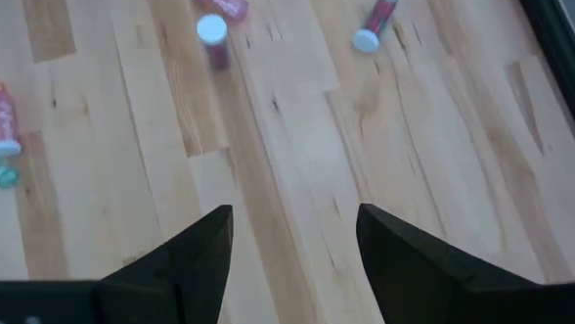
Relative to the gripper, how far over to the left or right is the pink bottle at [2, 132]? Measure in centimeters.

Left: 27.2 centimetres

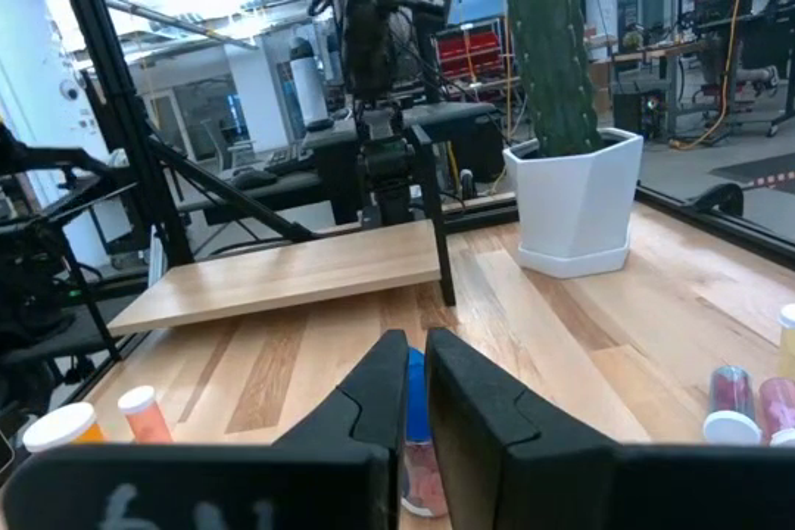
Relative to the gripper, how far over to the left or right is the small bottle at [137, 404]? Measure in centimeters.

Left: 19.2 centimetres

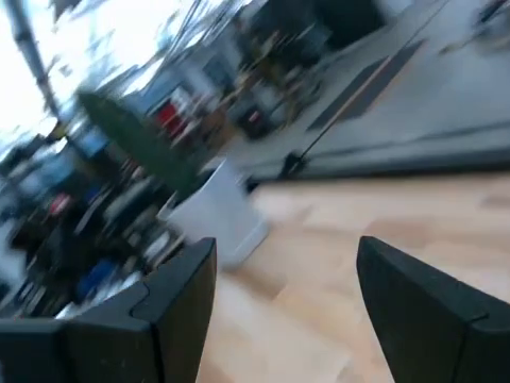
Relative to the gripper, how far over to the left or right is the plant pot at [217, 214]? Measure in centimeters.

Left: 7.2 centimetres

